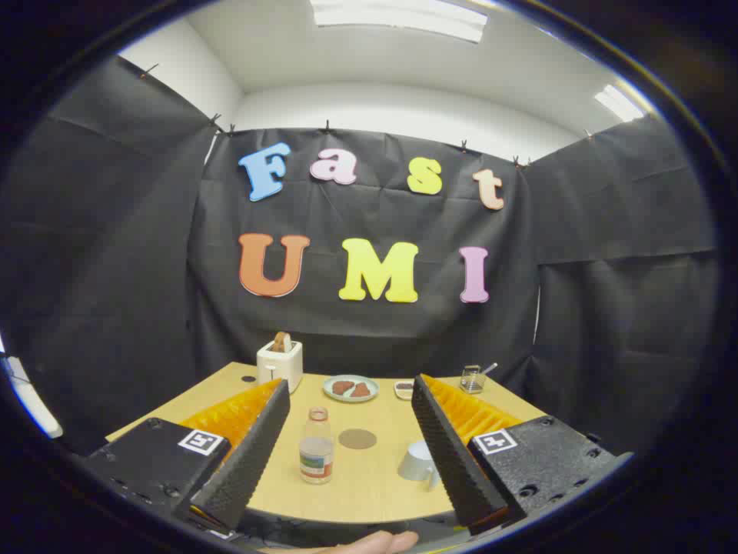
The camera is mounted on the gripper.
Depth comparison between point (180, 167) and point (214, 192): which is farther? Answer: Point (214, 192).
Is a small dish visible? Answer: Yes.
Where in the image can you see a round brown coaster? (Use "None" if it's out of view.) Answer: (357, 439)
Measure the straight-line distance from the white cup at (418, 462) to point (294, 329). (in metres)
(Use "None" if it's out of view.) Answer: About 0.824 metres.
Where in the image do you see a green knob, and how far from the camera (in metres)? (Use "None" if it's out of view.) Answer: None
Quick one: depth of the white toaster at (280, 362) (metres)? (Use "None" if it's out of view.) Answer: About 0.719 metres.
How far into the scene is point (254, 168), counting from the camera (metres)? Answer: About 1.125 metres.
